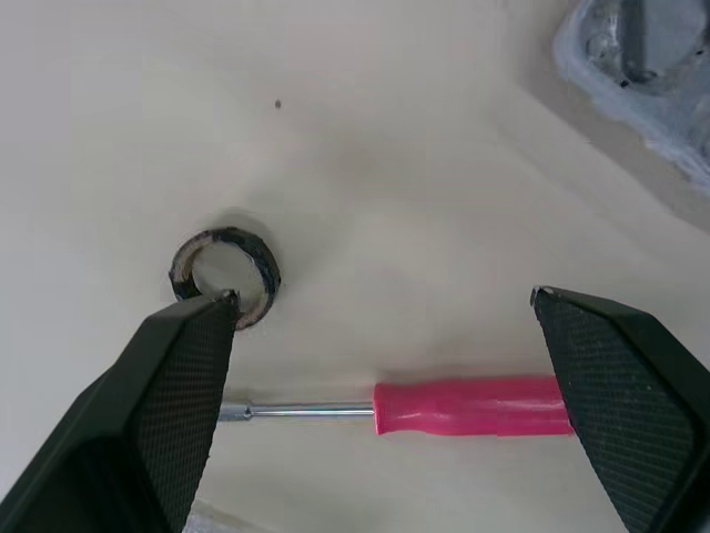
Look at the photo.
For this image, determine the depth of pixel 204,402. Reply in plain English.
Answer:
Somewhere near 81 mm.
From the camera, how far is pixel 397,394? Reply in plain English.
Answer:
It's roughly 185 mm from the lens.
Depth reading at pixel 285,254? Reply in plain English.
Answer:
About 184 mm.
